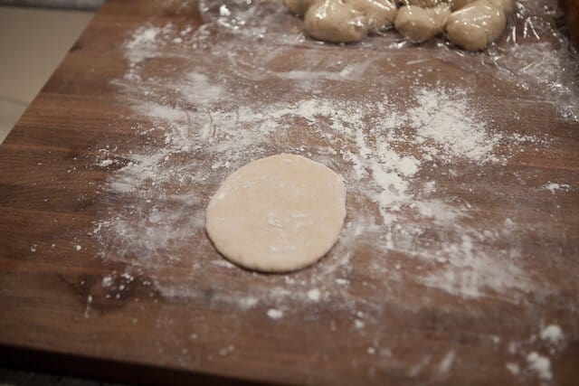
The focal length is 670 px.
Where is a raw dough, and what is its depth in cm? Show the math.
Position in the image: (278, 213)
Edges: (207, 231), (345, 195)
Size in pixels = √((345 − 207)² + (231 − 195)²) = 143 px
Physical size ≈ 12.5 cm
Distance from the camera = focal length × physical size / size in pixels = 670 × 12.5 / 143 = 58.6 cm
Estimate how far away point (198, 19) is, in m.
0.791
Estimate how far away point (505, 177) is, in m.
0.609
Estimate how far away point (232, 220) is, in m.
0.588
